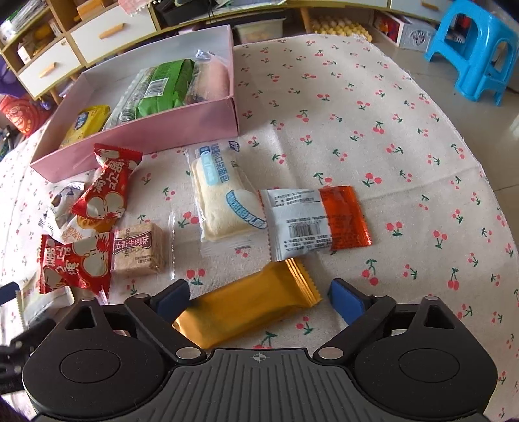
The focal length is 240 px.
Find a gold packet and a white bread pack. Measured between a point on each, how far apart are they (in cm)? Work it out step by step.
Gold packet: at (250, 312), depth ≈ 14.1 cm
White bread pack: at (224, 201), depth ≈ 15.9 cm
Gap across the image ≈ 7.1 cm
Depth gap = 15.9 - 14.1 = 1.8 cm
Straight-line distance = √(gap across the image² + depth gap²) = √(7.1² + 1.8²) = 7.3 cm
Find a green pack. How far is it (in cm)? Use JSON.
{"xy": [162, 88], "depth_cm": 18.8}
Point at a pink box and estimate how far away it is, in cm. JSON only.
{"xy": [146, 133], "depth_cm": 18.9}
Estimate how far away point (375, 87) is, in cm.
22.3
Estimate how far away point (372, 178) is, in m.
0.182
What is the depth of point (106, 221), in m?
0.180
